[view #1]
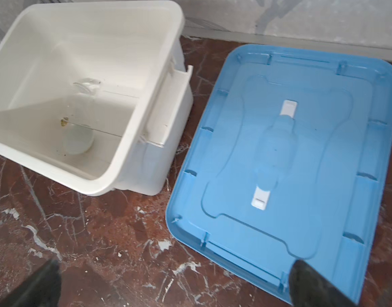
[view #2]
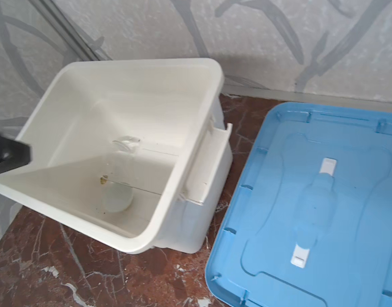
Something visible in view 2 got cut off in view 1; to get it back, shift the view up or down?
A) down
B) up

B

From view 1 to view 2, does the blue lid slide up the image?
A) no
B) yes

A

